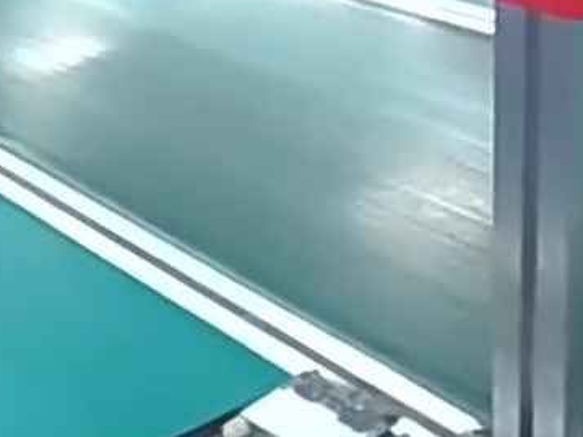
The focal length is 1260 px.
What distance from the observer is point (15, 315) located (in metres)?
0.848

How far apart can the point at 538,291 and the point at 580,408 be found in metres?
0.063

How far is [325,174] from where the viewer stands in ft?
5.752

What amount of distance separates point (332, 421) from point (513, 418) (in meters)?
0.109

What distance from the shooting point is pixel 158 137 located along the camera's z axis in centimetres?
184.3

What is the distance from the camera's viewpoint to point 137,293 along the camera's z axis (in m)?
0.823

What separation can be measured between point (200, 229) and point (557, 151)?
137.1 cm

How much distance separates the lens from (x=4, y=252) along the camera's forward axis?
0.905m

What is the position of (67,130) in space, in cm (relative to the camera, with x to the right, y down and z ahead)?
(-34.4, -13.5, 191.8)

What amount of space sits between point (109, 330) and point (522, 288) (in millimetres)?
347

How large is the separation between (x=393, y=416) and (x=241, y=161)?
1.169m

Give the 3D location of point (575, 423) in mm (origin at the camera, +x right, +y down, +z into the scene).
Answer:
(124, 90, 559)

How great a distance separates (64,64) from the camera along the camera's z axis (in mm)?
1905

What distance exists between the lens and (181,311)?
79.5 centimetres

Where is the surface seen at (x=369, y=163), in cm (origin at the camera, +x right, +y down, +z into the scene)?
(10.6, -7.5, 174.9)

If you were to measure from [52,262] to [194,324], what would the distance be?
156mm

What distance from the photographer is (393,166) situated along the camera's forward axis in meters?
1.744

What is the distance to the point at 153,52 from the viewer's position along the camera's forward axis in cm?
185.1
